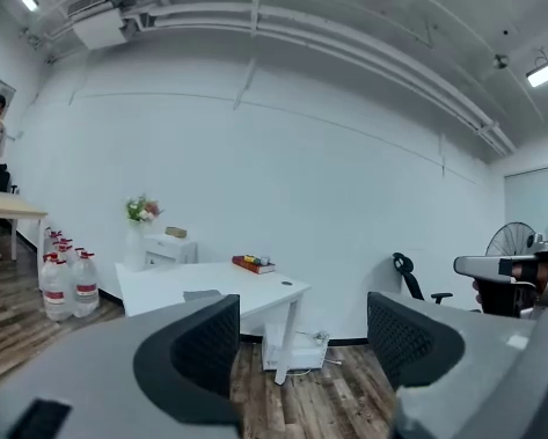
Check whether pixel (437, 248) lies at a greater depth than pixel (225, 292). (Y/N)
Y
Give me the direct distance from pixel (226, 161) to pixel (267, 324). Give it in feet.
Roughly 4.8 feet
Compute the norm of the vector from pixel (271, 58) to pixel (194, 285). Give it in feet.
Roughly 7.4 feet
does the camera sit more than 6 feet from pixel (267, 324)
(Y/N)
N
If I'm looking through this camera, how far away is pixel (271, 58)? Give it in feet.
Roughly 5.0 feet
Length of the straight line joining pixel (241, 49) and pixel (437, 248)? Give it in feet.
Roughly 10.9 feet
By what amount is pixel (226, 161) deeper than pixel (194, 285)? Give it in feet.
Roughly 2.3 feet
